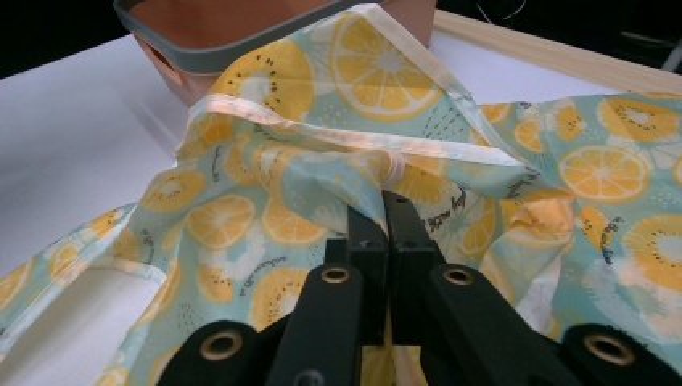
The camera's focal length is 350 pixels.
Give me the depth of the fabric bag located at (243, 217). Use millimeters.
222 mm
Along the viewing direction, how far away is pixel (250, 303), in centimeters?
19.3 cm
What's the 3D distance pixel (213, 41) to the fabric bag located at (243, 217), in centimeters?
26.9 cm
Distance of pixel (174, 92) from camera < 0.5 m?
Yes
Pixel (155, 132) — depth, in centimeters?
32.3 cm
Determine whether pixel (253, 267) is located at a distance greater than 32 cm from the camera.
No
